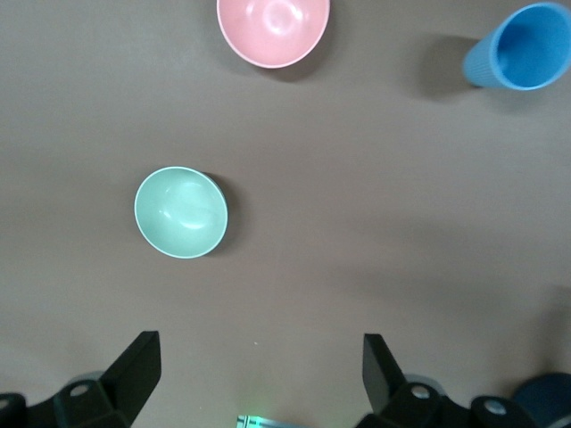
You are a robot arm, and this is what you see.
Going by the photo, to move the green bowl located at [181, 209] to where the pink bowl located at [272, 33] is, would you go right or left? right
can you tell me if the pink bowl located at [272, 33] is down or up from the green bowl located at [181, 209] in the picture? up
